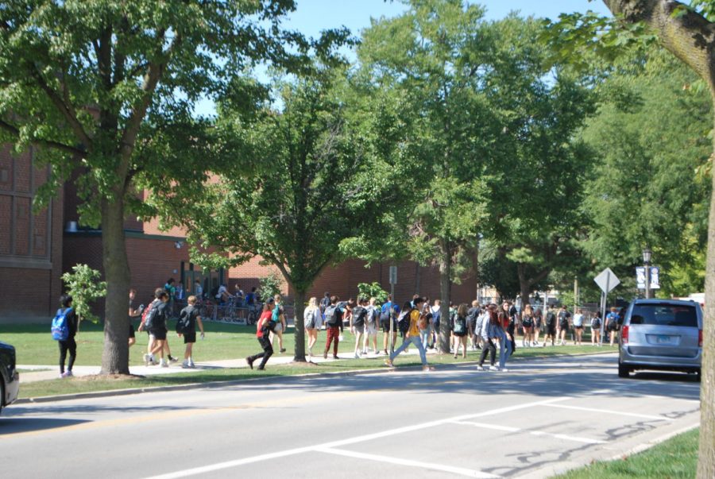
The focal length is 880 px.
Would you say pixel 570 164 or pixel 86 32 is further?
pixel 570 164

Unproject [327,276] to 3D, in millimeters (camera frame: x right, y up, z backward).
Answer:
(-1842, -2259, -54344)

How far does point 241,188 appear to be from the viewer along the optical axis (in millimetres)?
22141

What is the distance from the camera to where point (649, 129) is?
41.8m

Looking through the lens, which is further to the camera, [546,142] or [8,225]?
[8,225]

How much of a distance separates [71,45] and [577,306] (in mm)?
40819

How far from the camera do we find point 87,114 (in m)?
18.3

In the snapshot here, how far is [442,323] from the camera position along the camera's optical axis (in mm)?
28922

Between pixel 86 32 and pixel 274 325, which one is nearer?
pixel 86 32

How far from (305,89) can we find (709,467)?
707 inches

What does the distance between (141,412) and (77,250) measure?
32647 millimetres

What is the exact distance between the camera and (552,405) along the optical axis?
1447cm

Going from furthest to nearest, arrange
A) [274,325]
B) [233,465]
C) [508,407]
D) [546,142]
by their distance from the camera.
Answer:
[546,142]
[274,325]
[508,407]
[233,465]

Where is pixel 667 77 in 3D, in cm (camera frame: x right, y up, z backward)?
(1480, 773, -4194)

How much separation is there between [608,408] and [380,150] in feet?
33.9

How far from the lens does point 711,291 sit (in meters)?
5.79

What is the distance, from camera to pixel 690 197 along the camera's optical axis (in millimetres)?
41688

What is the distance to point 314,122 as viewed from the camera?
22.6 m

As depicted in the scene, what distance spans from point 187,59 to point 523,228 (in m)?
14.5

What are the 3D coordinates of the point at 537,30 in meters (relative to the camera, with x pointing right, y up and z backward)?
(5.34, 6.20, -26.09)

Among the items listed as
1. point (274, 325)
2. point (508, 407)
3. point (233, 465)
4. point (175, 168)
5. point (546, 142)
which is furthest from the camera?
point (546, 142)

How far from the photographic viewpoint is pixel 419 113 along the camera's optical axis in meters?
26.8

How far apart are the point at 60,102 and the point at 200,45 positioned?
289 centimetres
